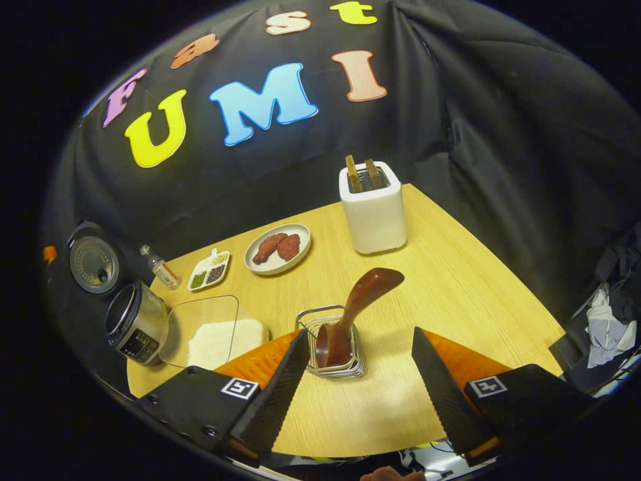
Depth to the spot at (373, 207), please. Approximately 394 mm
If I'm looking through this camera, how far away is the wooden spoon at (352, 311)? Approximately 206 mm
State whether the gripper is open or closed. Open
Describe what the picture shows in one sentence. A fisheye view from a gripper shows a wooden table with a white toaster, a wire basket holding a dark reddish-brown ladle or spoon, a dish of brownish-red food and other kitchen items, in front of a black cloth with colorful letters.
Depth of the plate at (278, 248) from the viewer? Approximately 588 mm
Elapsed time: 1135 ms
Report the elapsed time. The elapsed time is 1135 ms.
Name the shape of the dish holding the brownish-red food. Round
